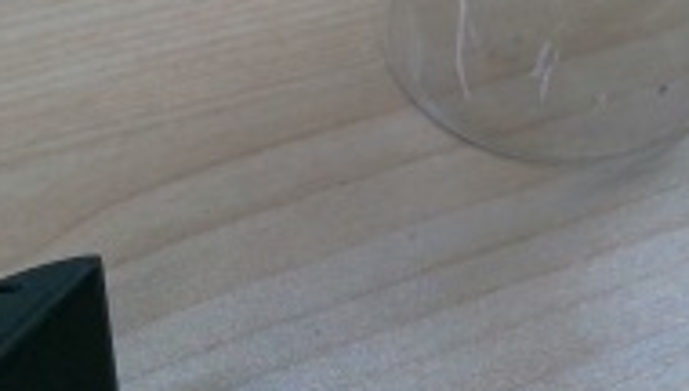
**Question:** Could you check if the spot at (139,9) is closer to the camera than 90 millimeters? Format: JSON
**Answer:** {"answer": false}

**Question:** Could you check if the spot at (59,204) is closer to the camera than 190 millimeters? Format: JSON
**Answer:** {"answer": true}

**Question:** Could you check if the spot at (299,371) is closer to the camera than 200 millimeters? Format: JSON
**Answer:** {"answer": true}

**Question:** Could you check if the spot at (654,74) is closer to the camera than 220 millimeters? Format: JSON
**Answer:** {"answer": true}

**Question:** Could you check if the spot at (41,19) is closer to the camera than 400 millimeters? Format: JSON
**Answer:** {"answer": true}

